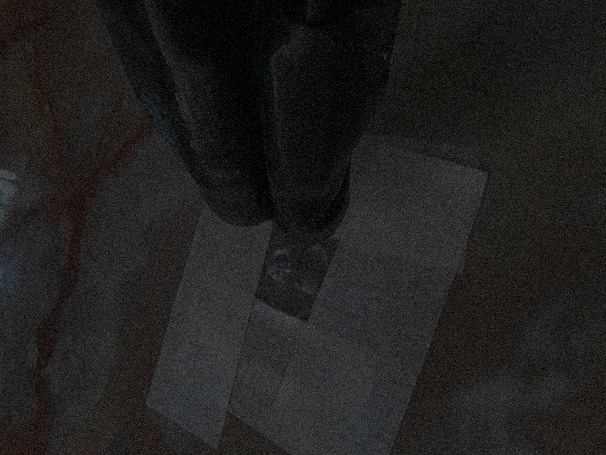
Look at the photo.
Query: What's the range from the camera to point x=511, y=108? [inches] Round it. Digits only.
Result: 5
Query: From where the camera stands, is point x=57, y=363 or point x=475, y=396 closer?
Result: point x=475, y=396
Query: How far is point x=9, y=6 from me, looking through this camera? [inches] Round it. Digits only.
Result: 12
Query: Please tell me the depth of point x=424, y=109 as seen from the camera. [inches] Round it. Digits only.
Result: 5
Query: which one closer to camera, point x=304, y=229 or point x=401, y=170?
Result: point x=304, y=229
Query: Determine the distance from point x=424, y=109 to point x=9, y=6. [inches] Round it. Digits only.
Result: 12
